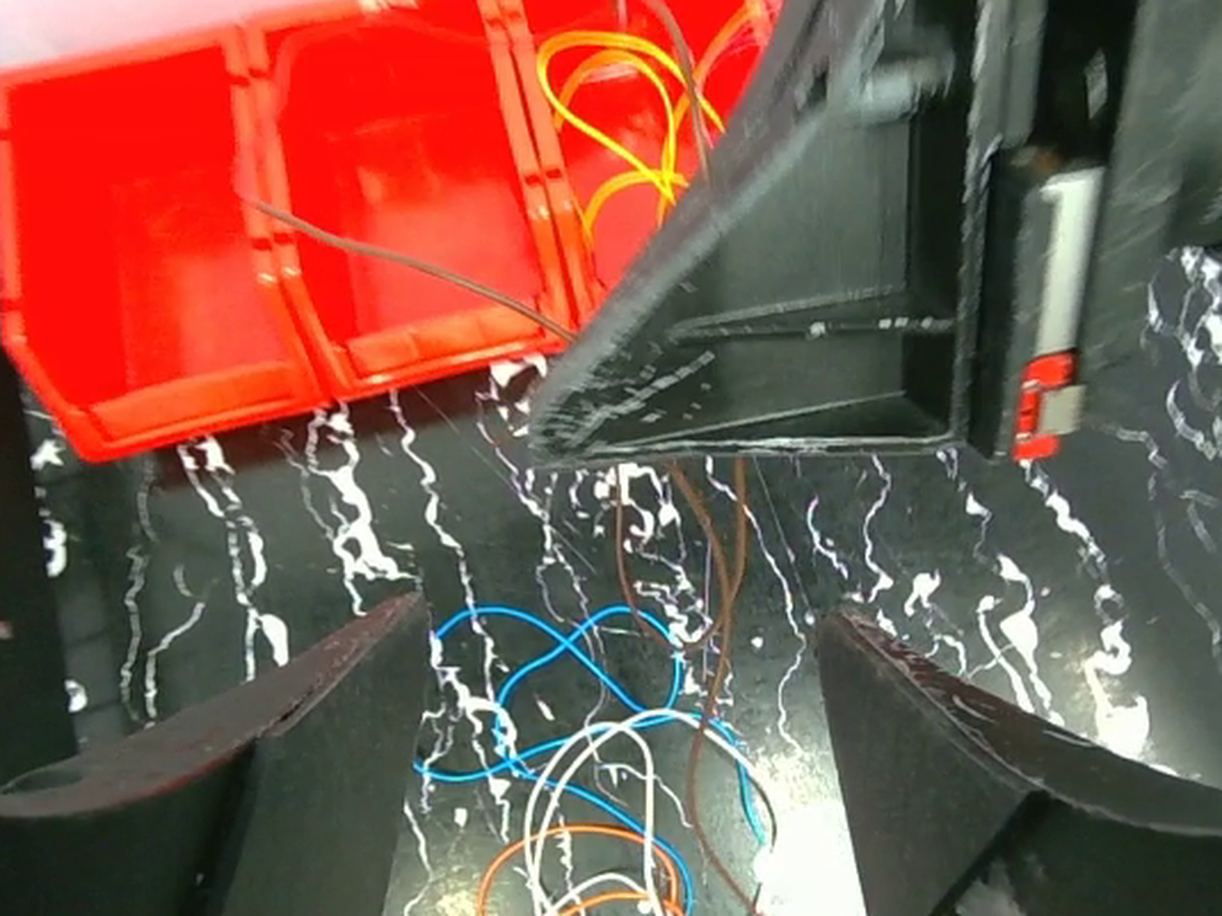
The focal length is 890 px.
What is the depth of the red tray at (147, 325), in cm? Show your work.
Physical size: about 18.4 cm
Edges: (90, 57), (177, 440)
Size in pixels = sqrt((177 - 90)^2 + (440 - 57)^2) = 393 px
Depth = focal length * physical size / size in pixels = 890 * 18.4 / 393 = 41.7 cm
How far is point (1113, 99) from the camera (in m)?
0.121
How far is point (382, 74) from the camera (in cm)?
45.1
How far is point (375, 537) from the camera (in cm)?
43.0
